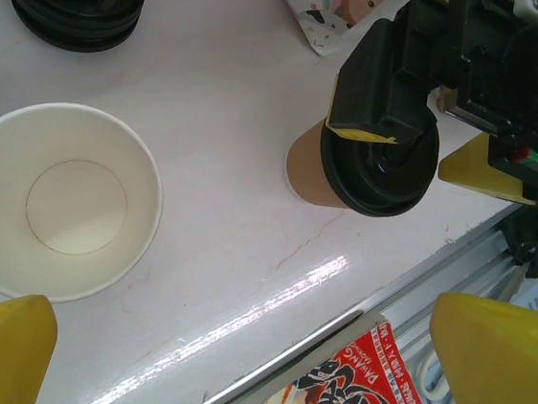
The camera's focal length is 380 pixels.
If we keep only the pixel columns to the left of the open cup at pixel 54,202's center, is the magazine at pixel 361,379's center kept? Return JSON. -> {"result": "no"}
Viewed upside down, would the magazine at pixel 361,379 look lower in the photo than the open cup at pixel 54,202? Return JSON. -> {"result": "no"}
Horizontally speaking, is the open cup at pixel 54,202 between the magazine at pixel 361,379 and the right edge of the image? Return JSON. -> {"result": "no"}
